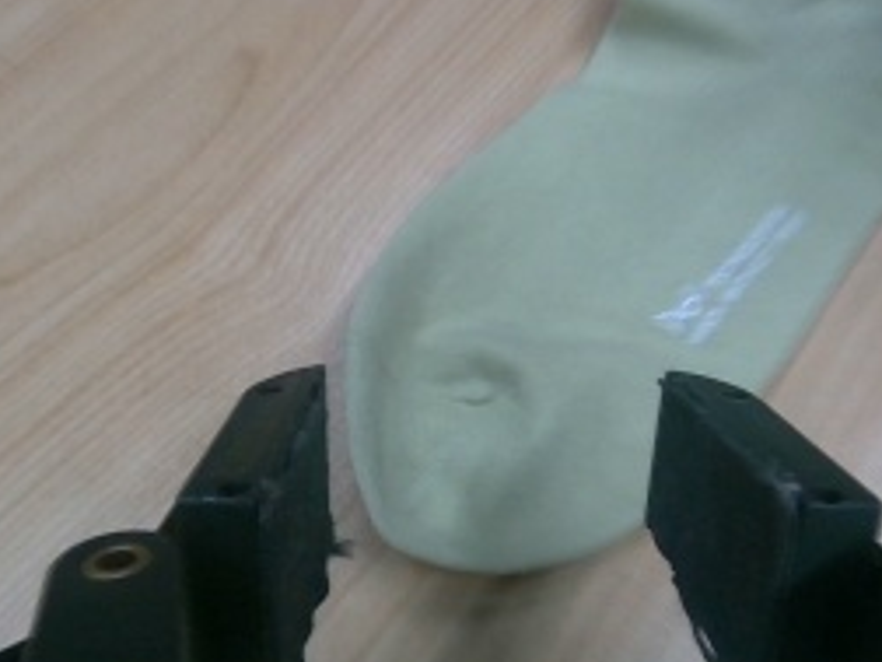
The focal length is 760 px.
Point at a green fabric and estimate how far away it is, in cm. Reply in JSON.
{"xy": [631, 246], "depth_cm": 16.6}
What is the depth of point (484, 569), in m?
0.138
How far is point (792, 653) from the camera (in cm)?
7.7
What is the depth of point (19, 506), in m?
0.145
